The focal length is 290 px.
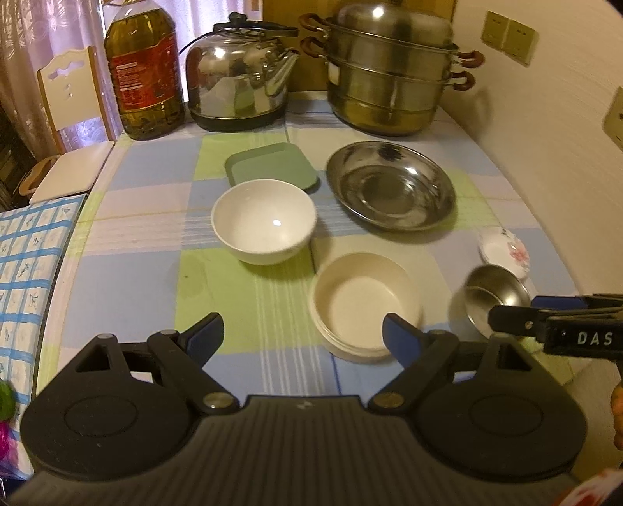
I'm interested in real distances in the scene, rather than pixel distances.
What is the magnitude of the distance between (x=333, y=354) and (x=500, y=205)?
0.433 meters

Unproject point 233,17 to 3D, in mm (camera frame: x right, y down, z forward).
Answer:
(-144, -465, 438)

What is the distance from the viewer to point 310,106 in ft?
2.125

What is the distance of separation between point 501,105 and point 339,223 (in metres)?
0.504

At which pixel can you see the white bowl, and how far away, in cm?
[264,221], 38.7 cm

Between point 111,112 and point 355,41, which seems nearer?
point 355,41

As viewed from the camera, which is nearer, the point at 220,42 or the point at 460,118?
the point at 220,42

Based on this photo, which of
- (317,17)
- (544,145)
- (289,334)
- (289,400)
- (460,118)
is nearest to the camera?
(289,400)

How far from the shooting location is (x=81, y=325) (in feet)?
0.953

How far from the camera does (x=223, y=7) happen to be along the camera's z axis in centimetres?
105.5

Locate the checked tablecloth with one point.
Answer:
(127, 288)

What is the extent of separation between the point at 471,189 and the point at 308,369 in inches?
17.51

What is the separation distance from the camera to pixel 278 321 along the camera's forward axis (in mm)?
326

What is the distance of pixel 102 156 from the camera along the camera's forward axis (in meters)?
1.078

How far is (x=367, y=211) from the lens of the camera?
0.419m

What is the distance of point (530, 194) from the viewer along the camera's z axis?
1.536ft

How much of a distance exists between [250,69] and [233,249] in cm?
38.5

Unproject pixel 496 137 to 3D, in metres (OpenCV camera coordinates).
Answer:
(0.453, -0.260, 0.543)

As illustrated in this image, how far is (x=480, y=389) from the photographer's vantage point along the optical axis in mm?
57
